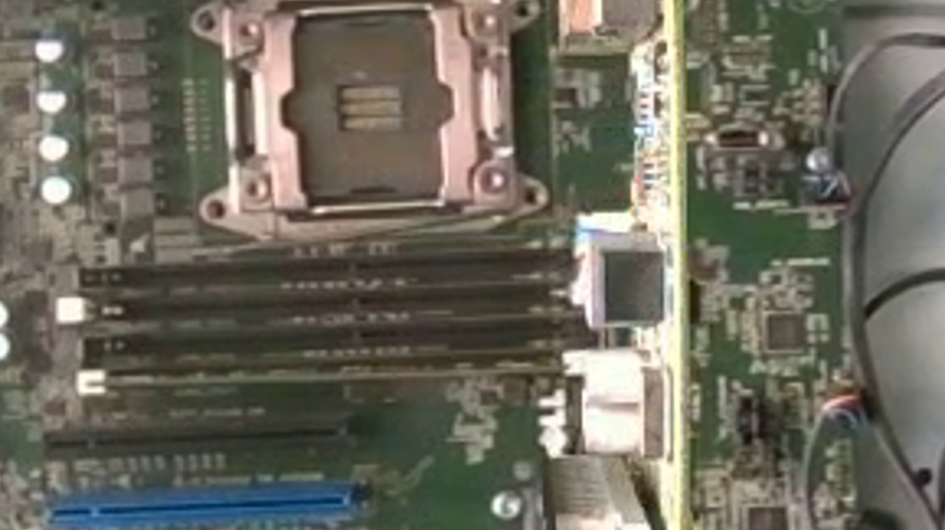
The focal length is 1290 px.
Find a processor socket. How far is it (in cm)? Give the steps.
Location: (364, 86)
Edges: (228, 114), (512, 100)
Size in pixels = sqrt((512 - 228)^2 + (114 - 100)^2) = 284 px
True size ≈ 8.3 cm
Distance from the camera = focal length * true size / size in pixels = 1290 * 8.3 / 284 = 37.7 cm
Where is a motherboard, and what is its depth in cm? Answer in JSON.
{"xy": [233, 322], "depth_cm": 38.1}
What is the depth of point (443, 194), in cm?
37.9
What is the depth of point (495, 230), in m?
0.385
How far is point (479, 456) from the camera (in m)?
0.388
